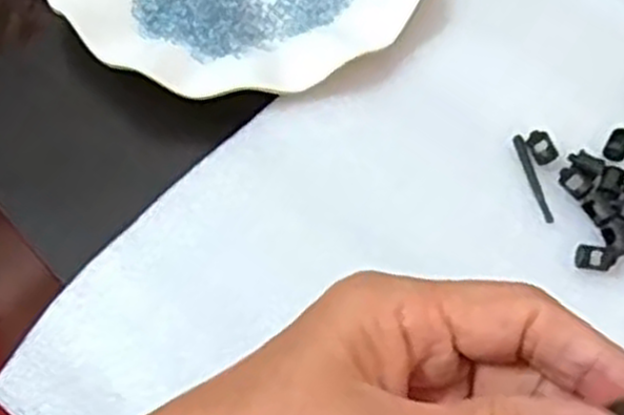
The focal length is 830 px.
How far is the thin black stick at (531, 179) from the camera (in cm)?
35.4
